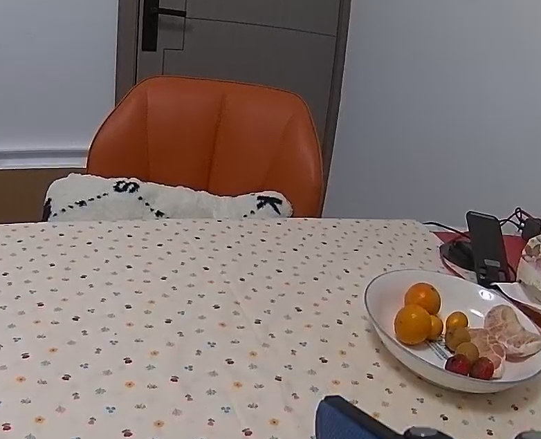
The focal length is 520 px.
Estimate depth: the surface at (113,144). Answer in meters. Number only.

0.99

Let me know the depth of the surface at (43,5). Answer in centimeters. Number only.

154

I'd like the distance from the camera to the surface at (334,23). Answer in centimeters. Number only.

193

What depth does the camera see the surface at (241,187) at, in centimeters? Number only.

103

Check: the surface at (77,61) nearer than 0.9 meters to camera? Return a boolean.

false

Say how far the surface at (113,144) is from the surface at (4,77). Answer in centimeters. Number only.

91

